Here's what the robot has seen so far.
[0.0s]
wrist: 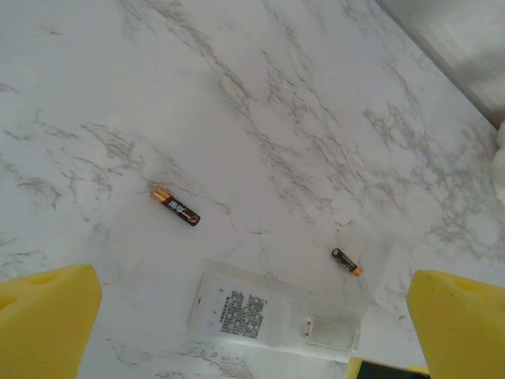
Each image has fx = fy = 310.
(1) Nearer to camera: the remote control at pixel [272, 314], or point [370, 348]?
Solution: The remote control at pixel [272, 314], I think.
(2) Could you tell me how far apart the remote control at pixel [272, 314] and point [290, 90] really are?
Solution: Around 22.1 cm, point to point.
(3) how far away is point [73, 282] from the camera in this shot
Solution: Looks like 8.2 cm.
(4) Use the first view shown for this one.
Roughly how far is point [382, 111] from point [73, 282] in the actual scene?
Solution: 41.1 cm
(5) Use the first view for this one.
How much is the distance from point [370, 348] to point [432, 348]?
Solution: Close to 31.3 cm.
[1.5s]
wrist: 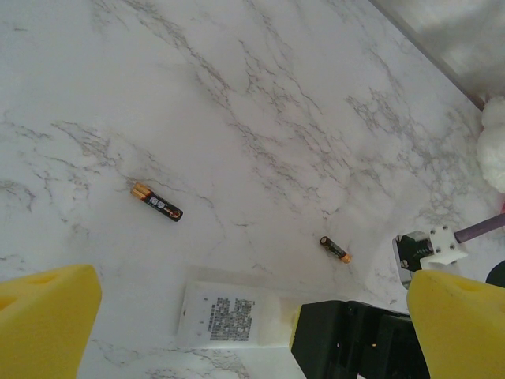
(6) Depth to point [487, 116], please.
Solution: That's 54.9 cm.
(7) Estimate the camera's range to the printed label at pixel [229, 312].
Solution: Estimated at 26.5 cm.
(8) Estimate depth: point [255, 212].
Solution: About 29.2 cm.
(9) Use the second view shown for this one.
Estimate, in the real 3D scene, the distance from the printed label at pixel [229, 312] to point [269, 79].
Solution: They're about 22.9 cm apart.
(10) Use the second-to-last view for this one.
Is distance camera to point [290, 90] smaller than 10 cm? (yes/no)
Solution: no
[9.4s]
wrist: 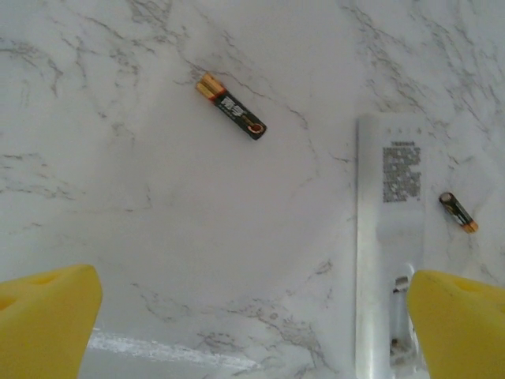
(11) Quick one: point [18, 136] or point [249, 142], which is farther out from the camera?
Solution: Point [249, 142] is the more distant one.
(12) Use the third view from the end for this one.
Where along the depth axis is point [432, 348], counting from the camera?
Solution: Point [432, 348] sits about 8.3 cm away.
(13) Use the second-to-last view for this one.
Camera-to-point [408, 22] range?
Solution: 48.5 cm, roughly.
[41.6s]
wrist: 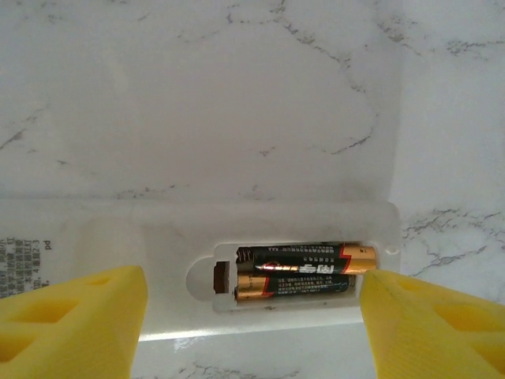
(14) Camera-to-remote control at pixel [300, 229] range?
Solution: That's 10.9 cm.
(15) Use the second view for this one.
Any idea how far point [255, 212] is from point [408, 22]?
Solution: Around 42.2 cm.
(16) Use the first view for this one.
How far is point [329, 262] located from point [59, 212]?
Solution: Best guess: 25.5 cm.
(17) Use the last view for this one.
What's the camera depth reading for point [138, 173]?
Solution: Depth: 11.4 cm.
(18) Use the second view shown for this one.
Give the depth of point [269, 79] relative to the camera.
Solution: Roughly 31.9 cm from the viewpoint.
